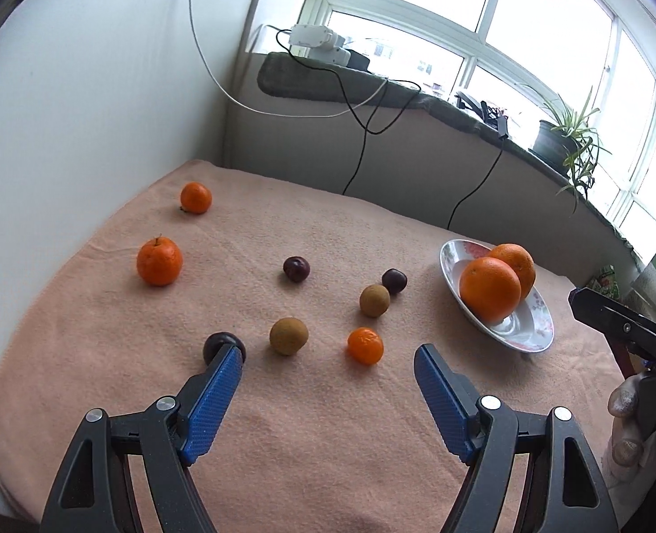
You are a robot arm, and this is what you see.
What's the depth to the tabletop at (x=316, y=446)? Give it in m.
Around 0.137 m.
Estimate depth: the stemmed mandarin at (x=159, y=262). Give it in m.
Around 0.183 m.
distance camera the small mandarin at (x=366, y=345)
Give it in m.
Around 0.184 m.
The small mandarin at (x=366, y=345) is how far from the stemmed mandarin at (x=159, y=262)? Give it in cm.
Around 16.8 cm.
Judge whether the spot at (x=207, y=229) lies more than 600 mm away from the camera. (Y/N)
N.
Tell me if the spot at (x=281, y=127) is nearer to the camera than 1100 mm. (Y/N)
Y.
